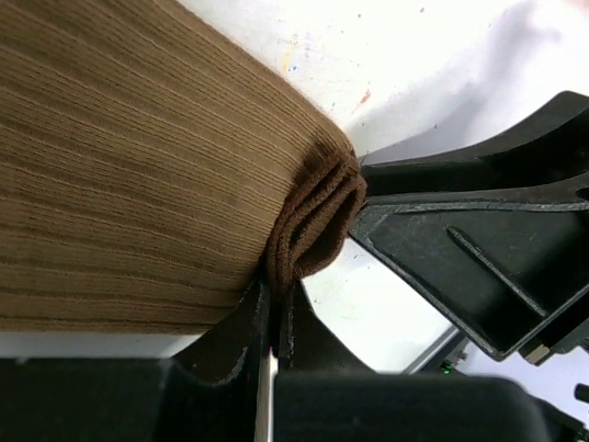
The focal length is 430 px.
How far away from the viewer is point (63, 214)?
0.090m

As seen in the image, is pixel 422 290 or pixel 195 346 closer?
pixel 195 346

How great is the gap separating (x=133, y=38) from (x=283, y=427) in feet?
0.268

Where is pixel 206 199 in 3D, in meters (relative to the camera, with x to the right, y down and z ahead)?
(-0.023, -0.006, 0.113)

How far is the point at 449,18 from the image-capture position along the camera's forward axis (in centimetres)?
18.4

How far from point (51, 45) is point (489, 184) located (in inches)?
6.37

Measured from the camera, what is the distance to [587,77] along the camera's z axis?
45.8 cm

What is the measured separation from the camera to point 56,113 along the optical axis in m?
0.082

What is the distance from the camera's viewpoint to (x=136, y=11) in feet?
0.279

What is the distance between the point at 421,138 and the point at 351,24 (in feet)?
0.295

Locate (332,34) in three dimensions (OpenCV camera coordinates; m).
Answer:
(0.012, -0.058, 0.135)

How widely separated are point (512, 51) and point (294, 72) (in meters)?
0.191

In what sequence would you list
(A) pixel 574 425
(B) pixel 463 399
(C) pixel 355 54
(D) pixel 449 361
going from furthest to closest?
1. (D) pixel 449 361
2. (A) pixel 574 425
3. (C) pixel 355 54
4. (B) pixel 463 399

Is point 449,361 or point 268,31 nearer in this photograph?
point 268,31

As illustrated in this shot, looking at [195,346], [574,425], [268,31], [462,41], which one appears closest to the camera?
[195,346]

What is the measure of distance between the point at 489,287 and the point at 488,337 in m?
0.020

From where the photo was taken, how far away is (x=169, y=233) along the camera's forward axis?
110 mm

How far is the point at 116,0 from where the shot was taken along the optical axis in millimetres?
82

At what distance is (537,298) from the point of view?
152 millimetres

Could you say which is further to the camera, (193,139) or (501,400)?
(193,139)

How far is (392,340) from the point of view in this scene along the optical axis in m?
0.328

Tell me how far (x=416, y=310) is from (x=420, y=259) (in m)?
0.211

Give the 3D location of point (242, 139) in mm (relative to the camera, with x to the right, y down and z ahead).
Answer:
(-14, -22, 116)
